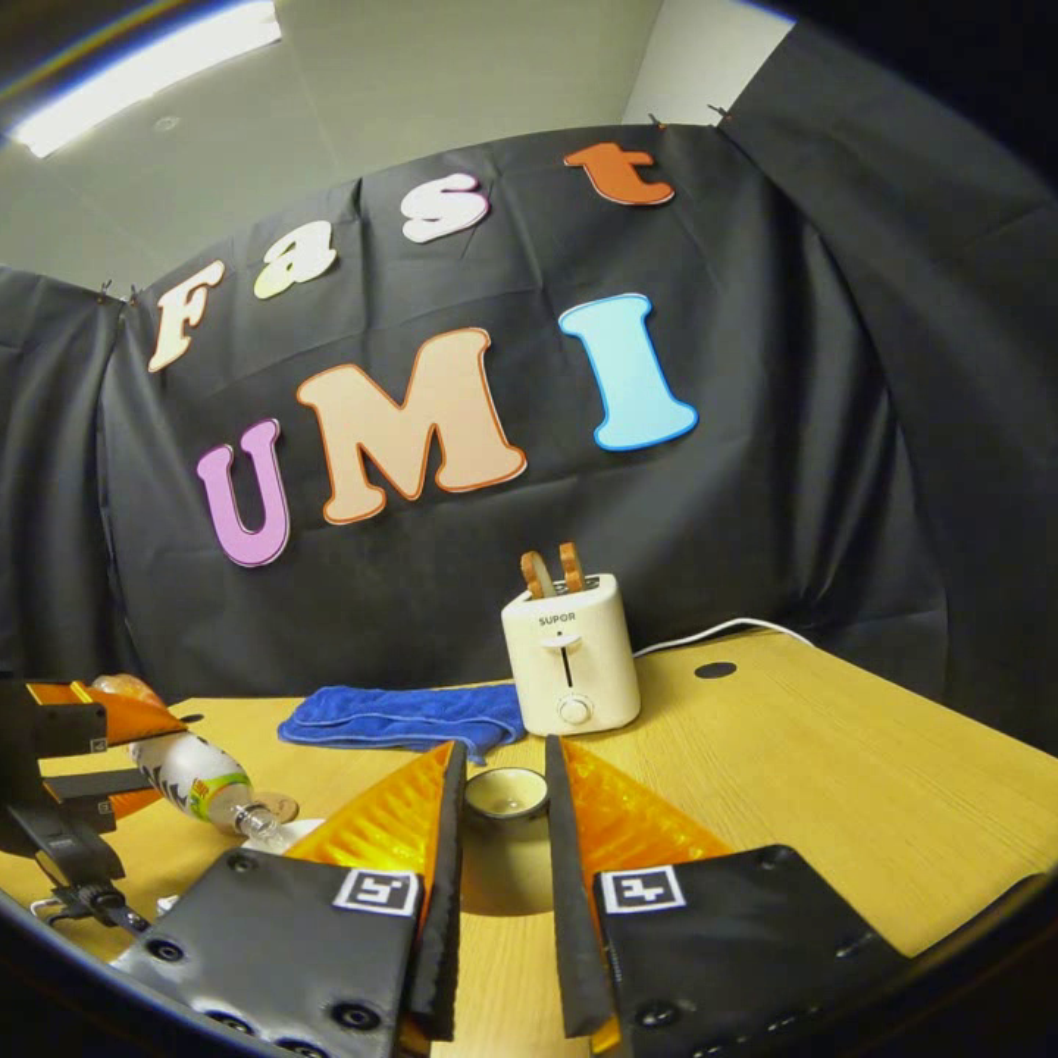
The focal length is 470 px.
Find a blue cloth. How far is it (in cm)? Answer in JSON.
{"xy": [403, 717], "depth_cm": 52.2}
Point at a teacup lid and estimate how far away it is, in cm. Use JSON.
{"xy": [506, 794], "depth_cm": 12.1}
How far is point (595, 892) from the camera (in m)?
0.060
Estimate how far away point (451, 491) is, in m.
0.803
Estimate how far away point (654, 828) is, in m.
0.085
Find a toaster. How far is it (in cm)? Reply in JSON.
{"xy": [572, 653], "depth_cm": 45.0}
